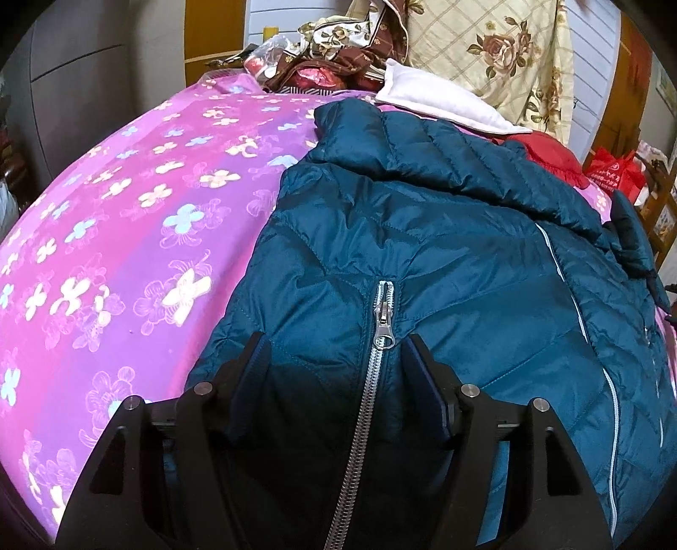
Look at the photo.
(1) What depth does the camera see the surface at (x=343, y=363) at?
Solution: The depth is 0.112 m.
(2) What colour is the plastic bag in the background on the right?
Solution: The plastic bag is red.
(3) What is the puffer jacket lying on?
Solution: A flowered bedspread
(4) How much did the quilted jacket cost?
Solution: The photo can't show what the jacket cost, so I can't tell.
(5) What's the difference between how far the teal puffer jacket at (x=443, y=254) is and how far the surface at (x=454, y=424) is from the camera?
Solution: By about 0.092 m.
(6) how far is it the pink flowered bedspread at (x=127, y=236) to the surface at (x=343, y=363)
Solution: roughly 0.207 m
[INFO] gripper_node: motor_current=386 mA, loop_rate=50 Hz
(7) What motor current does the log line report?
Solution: The log line reports a motor current of 386 mA.
